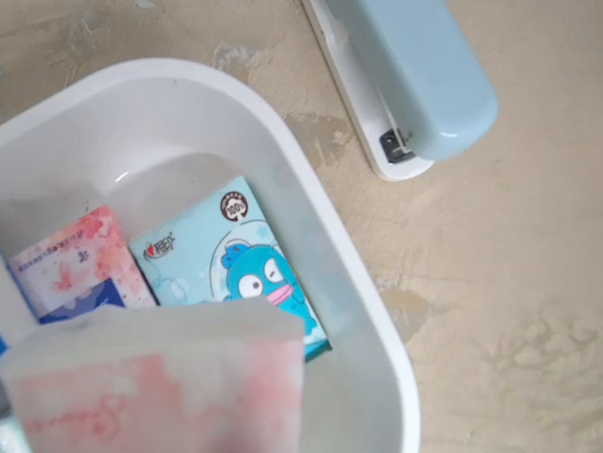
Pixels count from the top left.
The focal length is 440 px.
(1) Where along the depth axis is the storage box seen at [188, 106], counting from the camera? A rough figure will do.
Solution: ~147 mm
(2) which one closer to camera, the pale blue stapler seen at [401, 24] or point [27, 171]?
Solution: Point [27, 171]
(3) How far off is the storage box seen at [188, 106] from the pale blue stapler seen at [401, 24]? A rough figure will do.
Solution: ~83 mm
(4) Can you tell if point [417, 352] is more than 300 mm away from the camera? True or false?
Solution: False
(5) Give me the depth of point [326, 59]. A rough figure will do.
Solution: ~213 mm
